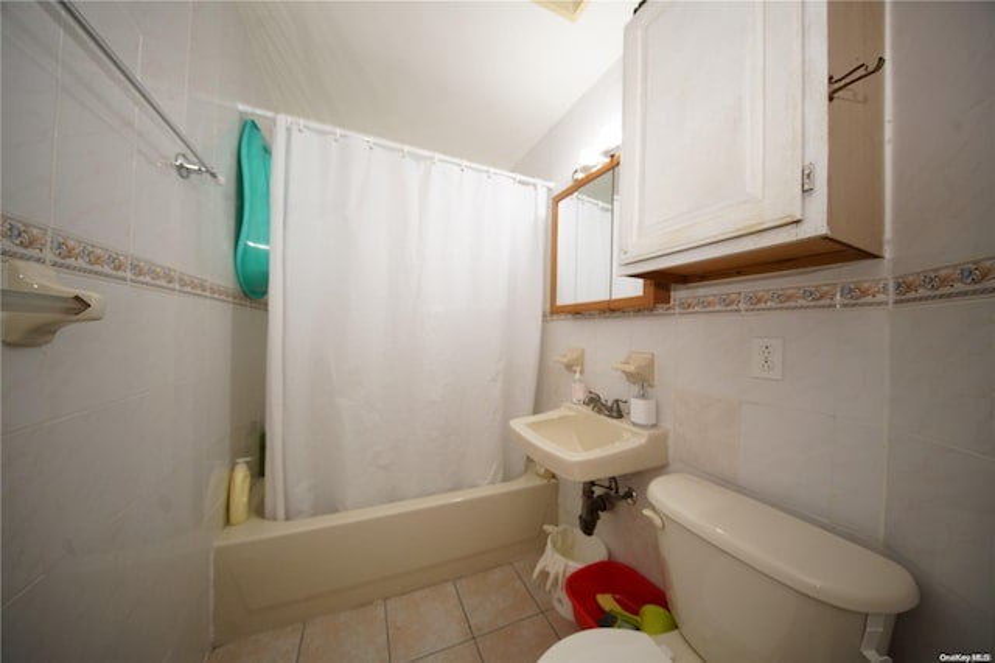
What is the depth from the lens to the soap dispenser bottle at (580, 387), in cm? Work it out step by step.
Edges: (579, 366), (578, 404)
Actual size parallel to the image plane ≈ 16.1 cm
Size in pixels = √((579 − 578)² + (404 − 366)²) = 38 px
Focal length ≈ 290 px
Distance = focal length × actual size ÷ size in pixels = 290 × 16.1 ÷ 38 = 122.9 cm
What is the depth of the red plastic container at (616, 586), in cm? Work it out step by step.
Edges: (572, 615), (663, 591)
Actual size parallel to the image plane ≈ 32.8 cm
Size in pixels = √((663 − 572)² + (615 − 591)²) = 94 px
Distance = focal length × actual size ÷ size in pixels = 290 × 32.8 ÷ 94 = 101.2 cm
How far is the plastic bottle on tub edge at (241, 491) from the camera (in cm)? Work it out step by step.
Edges: (241, 458), (237, 525)
Actual size parallel to the image plane ≈ 25.5 cm
Size in pixels = √((241 − 237)² + (525 − 458)²) = 67 px
Distance = focal length × actual size ÷ size in pixels = 290 × 25.5 ÷ 67 = 110.4 cm
